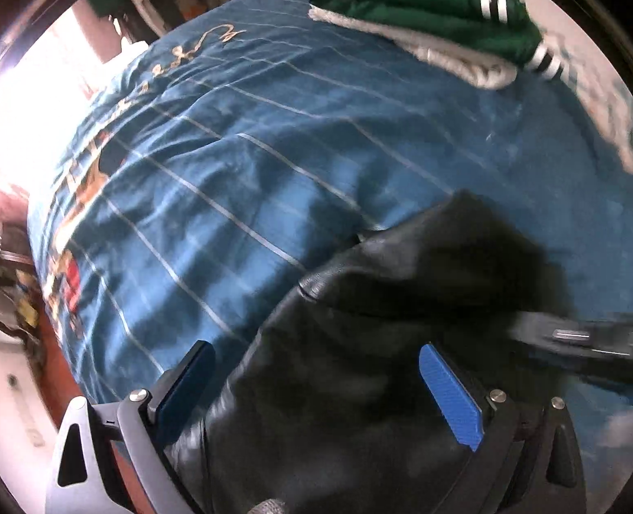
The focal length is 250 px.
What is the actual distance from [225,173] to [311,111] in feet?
0.375

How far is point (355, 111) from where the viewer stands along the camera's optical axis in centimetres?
23.6

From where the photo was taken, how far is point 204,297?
0.191m

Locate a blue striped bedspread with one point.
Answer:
(252, 176)

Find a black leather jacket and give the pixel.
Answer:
(354, 339)

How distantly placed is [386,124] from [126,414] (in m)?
0.292

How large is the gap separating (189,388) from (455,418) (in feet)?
0.313

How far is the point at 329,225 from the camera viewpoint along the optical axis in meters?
0.205

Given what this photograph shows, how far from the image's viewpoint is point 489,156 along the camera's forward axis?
0.716ft

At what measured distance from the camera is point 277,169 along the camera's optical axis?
0.220 metres

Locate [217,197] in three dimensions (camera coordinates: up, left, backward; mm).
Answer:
(56, 92, -215)

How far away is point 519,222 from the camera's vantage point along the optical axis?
0.648 ft

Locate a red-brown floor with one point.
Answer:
(60, 379)

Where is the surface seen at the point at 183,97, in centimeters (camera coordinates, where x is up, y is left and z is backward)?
(23.5, 19.2, -26.9)

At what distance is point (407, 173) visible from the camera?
214 millimetres

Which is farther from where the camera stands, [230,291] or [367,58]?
[367,58]

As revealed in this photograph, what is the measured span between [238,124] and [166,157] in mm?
92

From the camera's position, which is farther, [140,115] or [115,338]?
[140,115]

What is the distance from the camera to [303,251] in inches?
7.85
